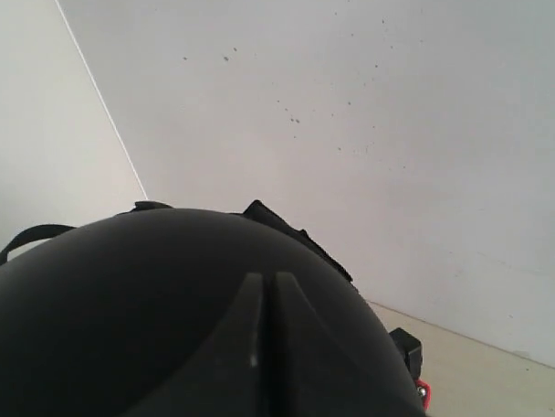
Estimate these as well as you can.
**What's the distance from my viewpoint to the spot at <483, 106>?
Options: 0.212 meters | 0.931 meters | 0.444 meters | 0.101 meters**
0.444 meters

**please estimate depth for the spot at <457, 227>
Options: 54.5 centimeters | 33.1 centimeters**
54.5 centimeters

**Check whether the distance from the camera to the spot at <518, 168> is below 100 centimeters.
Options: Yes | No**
Yes

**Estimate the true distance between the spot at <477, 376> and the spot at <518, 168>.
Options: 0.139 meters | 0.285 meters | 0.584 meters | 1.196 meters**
0.285 meters

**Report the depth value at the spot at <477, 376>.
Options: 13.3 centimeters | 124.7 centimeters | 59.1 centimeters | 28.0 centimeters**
59.1 centimeters

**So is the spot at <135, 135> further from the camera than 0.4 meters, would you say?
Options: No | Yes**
Yes

